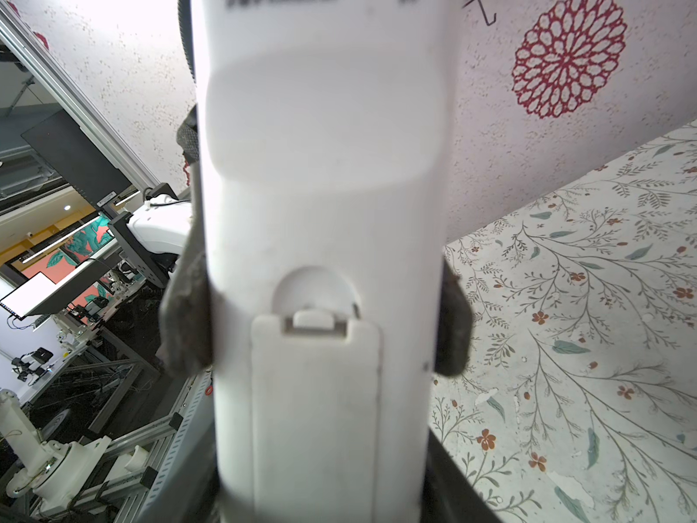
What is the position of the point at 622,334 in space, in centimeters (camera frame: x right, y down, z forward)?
(28.8, 7.3, 34.4)

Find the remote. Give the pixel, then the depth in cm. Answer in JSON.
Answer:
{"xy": [324, 181], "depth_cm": 5.3}

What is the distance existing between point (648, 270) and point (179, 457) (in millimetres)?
499

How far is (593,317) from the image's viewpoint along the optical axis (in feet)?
1.22

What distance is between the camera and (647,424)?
0.28 metres

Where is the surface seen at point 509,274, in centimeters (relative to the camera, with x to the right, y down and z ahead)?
(24.5, 1.9, 48.0)

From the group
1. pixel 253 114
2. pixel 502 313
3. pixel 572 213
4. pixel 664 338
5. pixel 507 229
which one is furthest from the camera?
pixel 507 229

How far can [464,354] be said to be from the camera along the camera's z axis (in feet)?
0.22

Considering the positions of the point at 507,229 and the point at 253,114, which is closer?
the point at 253,114

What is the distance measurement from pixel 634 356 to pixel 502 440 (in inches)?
5.96

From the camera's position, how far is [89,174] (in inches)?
26.64

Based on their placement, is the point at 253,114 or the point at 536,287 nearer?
the point at 253,114

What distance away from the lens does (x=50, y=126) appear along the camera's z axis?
0.62 metres

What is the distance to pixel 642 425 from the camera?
0.29 meters

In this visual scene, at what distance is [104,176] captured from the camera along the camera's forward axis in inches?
27.32

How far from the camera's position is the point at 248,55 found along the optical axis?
0.05 metres

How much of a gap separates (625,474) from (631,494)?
0.50 inches

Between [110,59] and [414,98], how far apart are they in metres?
0.73
